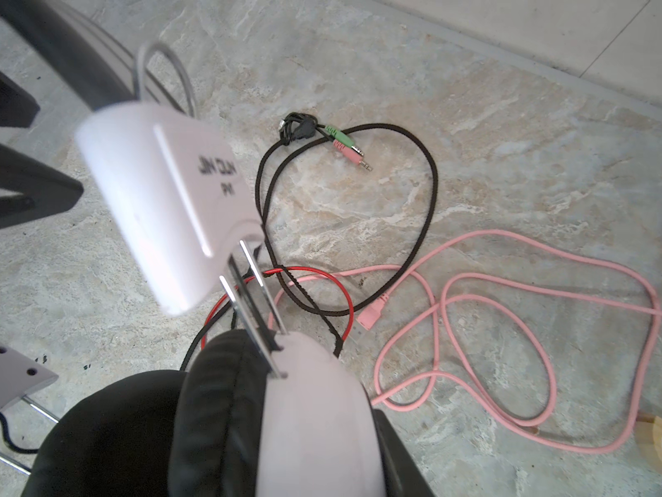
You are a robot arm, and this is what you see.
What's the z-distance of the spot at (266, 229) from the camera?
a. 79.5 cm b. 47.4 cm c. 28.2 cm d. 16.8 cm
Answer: c
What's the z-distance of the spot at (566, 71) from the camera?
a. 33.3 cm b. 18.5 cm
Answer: a
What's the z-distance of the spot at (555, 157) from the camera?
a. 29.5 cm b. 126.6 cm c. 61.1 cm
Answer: a
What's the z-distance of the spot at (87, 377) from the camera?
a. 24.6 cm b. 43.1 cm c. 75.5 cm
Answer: a
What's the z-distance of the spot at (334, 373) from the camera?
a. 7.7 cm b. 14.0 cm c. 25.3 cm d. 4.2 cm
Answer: a
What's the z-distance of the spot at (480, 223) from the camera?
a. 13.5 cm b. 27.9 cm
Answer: b
